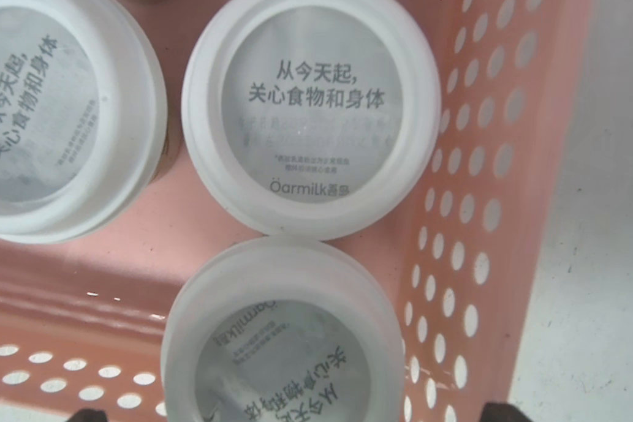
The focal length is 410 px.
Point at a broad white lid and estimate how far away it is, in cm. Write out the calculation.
Position in the image: (312, 21)
Opposite edges: (183, 84), (436, 124)
Apparent span = sqrt((436 - 183)^2 + (124 - 84)^2) = 256 px
True span ≈ 7.0 cm
Depth = focal length * true span / apparent span = 410 * 7.0 / 256 = 11.2 cm
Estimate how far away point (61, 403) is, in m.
0.15
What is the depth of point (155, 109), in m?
0.12
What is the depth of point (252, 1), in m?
0.11
